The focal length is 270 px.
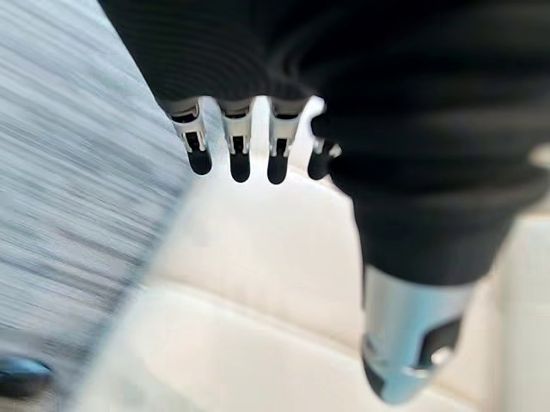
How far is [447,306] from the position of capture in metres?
0.067

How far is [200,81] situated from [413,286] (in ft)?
0.257

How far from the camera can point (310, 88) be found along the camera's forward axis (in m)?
0.061

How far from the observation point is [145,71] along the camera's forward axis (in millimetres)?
76

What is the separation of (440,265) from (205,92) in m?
0.079

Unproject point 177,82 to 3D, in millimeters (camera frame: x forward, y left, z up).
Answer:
(80, 30, 41)

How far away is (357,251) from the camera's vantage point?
310 mm

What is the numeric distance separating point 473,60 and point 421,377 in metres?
0.086

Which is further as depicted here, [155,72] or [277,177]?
[277,177]

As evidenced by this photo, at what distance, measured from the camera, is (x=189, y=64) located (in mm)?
70

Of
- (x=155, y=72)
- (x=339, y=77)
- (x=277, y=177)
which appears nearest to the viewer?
(x=339, y=77)

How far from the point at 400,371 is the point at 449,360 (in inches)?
14.85

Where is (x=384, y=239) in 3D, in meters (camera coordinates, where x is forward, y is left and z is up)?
(0.061, -0.024, -0.004)

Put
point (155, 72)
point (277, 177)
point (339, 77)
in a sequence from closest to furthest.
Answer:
point (339, 77), point (155, 72), point (277, 177)

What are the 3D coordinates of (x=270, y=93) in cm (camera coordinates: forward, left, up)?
(7.8, 0.3, 3.7)

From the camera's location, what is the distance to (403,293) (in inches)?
2.59

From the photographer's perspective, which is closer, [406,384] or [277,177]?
[406,384]

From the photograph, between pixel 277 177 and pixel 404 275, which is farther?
pixel 277 177

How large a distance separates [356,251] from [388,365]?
23.5 centimetres

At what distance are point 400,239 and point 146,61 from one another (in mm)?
77

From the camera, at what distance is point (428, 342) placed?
0.073m

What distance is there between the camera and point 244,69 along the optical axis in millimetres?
68

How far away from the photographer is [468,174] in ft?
0.163
